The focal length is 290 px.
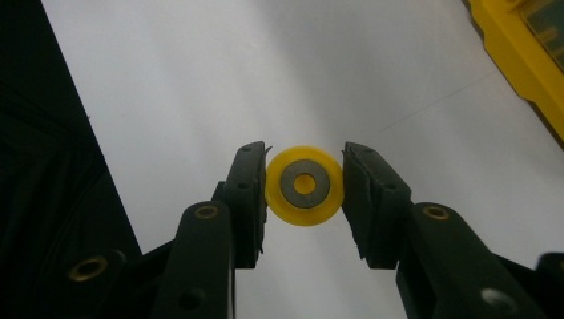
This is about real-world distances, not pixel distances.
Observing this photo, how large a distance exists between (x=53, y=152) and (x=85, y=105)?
101 millimetres

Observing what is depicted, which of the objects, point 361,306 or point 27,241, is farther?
point 27,241

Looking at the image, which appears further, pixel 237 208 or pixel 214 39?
pixel 214 39

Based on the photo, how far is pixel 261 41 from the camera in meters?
0.24

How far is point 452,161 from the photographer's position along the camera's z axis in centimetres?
22.1

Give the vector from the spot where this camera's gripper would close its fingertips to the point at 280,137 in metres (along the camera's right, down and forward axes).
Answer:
(-0.010, -0.024, 0.119)

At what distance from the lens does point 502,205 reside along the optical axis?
214 mm

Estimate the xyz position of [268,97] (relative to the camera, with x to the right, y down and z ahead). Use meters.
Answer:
(-0.011, -0.050, 0.237)

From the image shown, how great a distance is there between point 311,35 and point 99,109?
7.49 inches

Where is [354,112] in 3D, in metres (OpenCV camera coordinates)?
(0.058, -0.038, 0.231)

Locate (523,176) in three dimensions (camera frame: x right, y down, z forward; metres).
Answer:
(0.182, 0.013, 0.216)

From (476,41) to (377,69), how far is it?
0.274ft

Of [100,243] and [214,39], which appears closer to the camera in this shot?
[214,39]

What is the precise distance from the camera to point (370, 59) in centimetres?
23.7

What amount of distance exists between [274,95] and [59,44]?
0.20 m

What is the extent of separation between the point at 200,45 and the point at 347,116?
138 mm

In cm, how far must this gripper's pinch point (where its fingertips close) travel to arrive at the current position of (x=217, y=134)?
13.9

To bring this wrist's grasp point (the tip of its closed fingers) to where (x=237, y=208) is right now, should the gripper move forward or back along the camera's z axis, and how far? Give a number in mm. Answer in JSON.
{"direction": "back", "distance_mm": 38}

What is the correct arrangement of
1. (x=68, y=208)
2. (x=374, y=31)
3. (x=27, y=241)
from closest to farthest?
(x=374, y=31) → (x=27, y=241) → (x=68, y=208)

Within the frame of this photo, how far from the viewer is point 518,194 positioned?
0.21 metres

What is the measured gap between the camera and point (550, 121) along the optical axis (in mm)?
207

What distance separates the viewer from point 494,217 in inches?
8.42

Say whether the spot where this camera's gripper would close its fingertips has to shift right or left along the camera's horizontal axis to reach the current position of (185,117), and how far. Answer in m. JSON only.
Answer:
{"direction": "left", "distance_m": 0.088}

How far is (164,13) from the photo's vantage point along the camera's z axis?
253 millimetres

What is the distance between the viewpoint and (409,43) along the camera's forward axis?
0.24m

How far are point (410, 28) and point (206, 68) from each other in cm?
17.3

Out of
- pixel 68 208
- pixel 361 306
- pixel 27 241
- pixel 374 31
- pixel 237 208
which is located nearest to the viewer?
pixel 237 208
